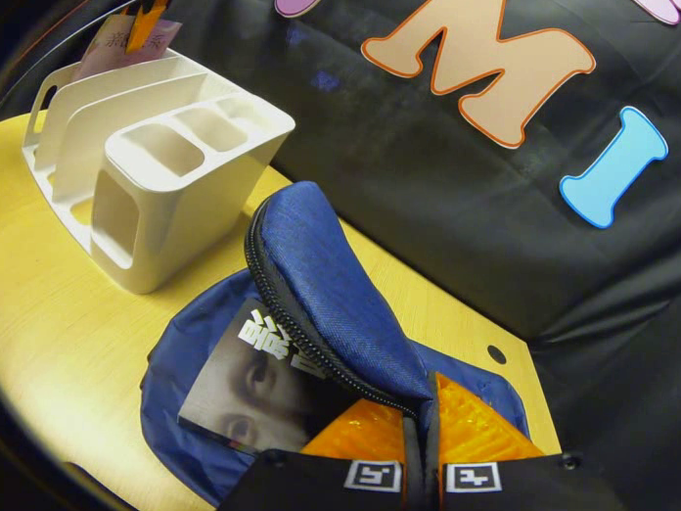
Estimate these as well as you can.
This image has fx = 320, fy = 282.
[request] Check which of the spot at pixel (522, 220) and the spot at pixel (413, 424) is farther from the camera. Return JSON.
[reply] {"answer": "spot at pixel (522, 220)"}
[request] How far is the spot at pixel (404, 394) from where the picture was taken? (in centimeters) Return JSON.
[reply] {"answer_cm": 10.8}
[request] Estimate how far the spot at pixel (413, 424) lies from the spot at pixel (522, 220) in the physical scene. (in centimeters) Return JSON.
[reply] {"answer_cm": 57.7}
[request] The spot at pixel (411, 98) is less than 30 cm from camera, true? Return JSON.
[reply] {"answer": false}
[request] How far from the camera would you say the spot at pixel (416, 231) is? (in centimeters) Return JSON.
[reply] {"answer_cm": 63.0}
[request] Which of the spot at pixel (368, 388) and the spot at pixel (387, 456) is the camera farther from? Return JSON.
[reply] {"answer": "spot at pixel (368, 388)"}
